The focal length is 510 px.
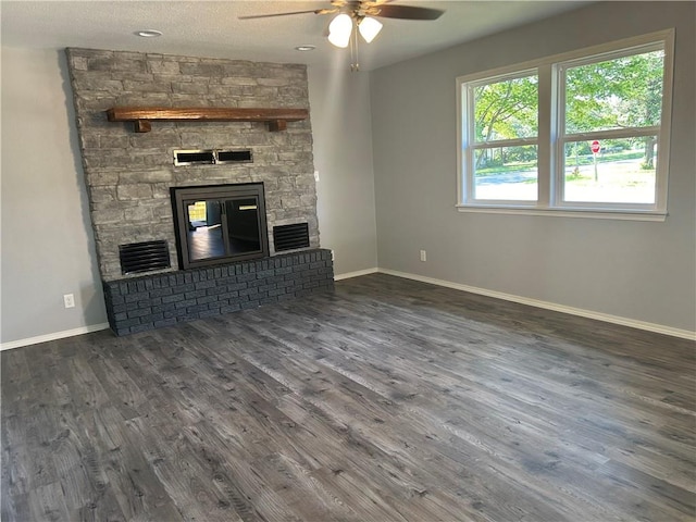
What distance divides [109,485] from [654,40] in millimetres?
4138

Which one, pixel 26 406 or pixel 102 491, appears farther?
pixel 26 406

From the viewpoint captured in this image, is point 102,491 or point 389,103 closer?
point 102,491

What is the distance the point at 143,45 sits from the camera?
13.7 ft

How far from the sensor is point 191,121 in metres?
4.65

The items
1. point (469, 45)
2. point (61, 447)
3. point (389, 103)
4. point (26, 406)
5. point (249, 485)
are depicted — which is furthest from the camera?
point (389, 103)

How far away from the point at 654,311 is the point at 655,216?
0.69m

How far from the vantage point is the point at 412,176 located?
18.4 feet

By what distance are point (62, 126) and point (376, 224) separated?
3.41 m

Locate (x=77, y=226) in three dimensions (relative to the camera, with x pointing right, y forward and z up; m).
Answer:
(-2.30, 4.38, 0.29)

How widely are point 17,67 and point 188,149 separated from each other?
4.64 ft

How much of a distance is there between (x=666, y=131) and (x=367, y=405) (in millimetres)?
2721

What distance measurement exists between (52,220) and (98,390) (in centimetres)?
178

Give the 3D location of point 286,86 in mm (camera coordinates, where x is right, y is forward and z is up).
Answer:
(-629, 5266, 1786)

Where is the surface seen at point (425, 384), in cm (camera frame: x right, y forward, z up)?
(46, 307, -74)

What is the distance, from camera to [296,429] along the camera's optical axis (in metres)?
2.64

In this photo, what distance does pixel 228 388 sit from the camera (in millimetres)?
3170

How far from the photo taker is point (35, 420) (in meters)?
2.88

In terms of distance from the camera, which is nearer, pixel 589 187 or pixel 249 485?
pixel 249 485

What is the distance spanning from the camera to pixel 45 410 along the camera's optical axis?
3.00 meters

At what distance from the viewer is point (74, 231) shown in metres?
4.37

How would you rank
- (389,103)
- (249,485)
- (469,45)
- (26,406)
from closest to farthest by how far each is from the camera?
(249,485), (26,406), (469,45), (389,103)

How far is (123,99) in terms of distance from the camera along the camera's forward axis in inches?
173
